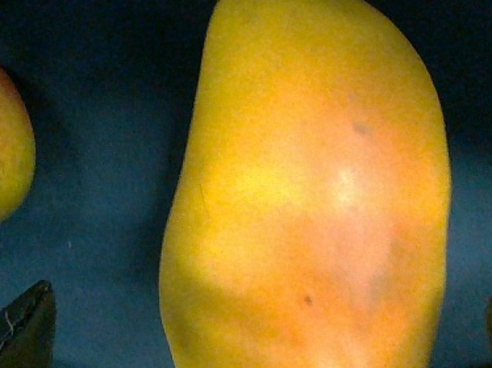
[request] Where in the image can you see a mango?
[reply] <305, 195>
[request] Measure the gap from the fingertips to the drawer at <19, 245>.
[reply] not in the image
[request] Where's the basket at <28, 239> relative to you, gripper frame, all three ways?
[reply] basket not found
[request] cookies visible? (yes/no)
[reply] no
